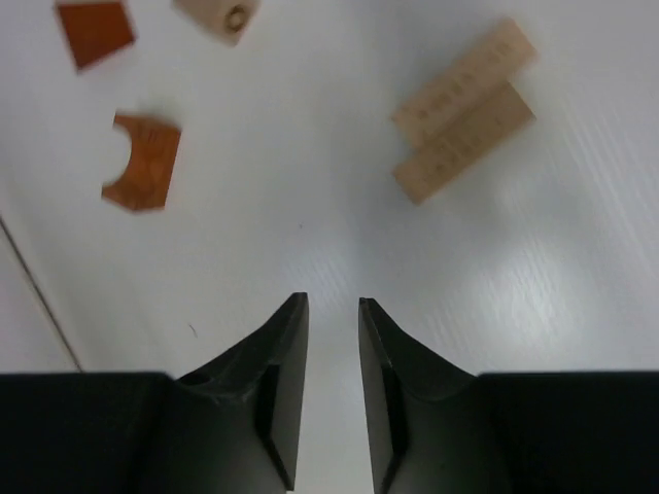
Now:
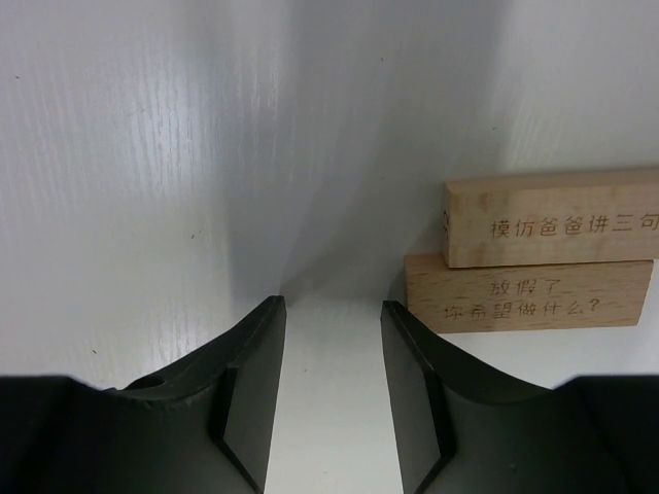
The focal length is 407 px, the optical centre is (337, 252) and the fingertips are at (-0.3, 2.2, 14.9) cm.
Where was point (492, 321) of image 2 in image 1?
[451, 169]
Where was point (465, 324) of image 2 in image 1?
[438, 179]
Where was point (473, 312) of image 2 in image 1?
[438, 170]
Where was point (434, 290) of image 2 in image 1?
[412, 170]
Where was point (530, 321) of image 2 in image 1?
[473, 154]
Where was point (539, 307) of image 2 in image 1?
[470, 144]
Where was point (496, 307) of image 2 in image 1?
[448, 159]
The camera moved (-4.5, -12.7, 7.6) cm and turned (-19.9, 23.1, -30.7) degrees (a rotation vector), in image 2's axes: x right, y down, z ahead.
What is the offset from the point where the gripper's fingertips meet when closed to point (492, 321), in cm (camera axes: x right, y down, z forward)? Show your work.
Same point in image 1: (451, 169)
Lens distortion: small
Corrected for the turn = (451, 169) rotated by (19.9, -23.1, 30.7) degrees = (361, 53)
Disparity in y = 53 - 321 = -268 px
Pixels from centre = 53 - 252 = -199 px
Depth = (focal length * move down - pixels from centre * move ahead) / disparity = (407 * (-12.7) - (-199) * 7.6) / (-268) = (-5168.9 - (-1512.4)) / (-268) = -3656.5 / (-268) = 13.6 cm
Right of the camera = (x - centre x) * depth / focal length = (492 - 337) * 13.6 / 407 = 5.2 cm
Down from the camera = (y - centre y) * depth / focal length = (321 - 252) * 13.6 / 407 = 2.3 cm
Offset = (right, down, depth) - fingertips = (5.2, 2.3, 13.6) - (-0.3, 2.2, 14.9) = (5.5, 0.1, -1.3) cm
Would the fingertips close on that exact spot? no
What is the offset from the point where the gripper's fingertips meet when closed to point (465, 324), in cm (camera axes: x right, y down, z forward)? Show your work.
Same point in image 1: (438, 179)
Lens distortion: small
Corrected for the turn = (438, 179) rotated by (19.9, -23.1, 30.7) degrees = (344, 53)
Disparity in y = 53 - 324 = -271 px
Pixels from centre = 53 - 252 = -199 px
Depth = (focal length * move down - pixels from centre * move ahead) / disparity = (407 * (-12.7) - (-199) * 7.6) / (-271) = (-5168.9 - (-1512.4)) / (-271) = -3656.5 / (-271) = 13.5 cm
Right of the camera = (x - centre x) * depth / focal length = (465 - 337) * 13.5 / 407 = 4.2 cm
Down from the camera = (y - centre y) * depth / focal length = (324 - 252) * 13.5 / 407 = 2.4 cm
Offset = (right, down, depth) - fingertips = (4.2, 2.4, 13.5) - (-0.3, 2.2, 14.9) = (4.5, 0.2, -1.4) cm
Would the fingertips close on that exact spot? maybe
